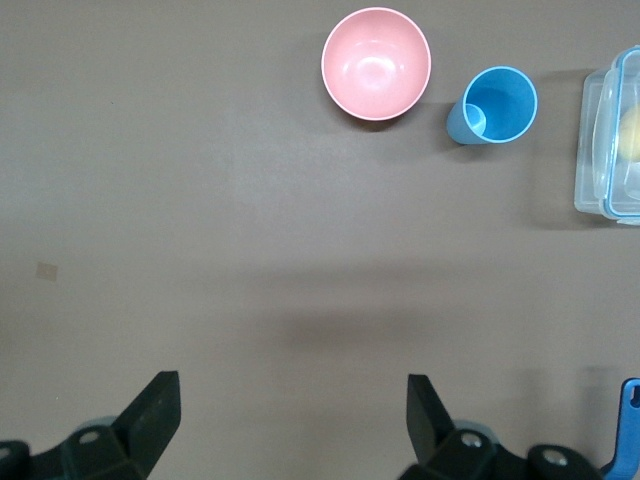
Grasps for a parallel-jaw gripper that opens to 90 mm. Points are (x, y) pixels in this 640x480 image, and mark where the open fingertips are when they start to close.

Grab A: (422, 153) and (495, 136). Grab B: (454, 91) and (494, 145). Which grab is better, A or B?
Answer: B

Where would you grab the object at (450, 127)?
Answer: [[454, 92], [484, 151]]

